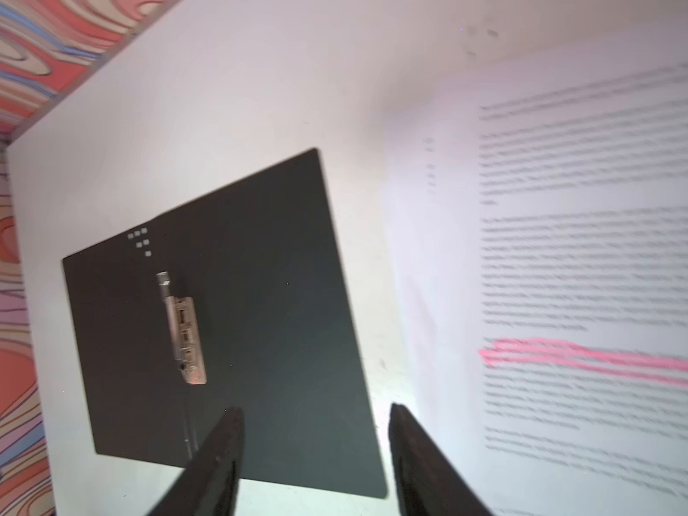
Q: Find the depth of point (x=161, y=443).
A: 37.8 cm.
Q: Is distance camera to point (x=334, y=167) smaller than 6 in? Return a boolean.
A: False
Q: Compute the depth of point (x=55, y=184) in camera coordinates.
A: 45.0 cm.
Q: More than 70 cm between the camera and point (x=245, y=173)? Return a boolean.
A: False
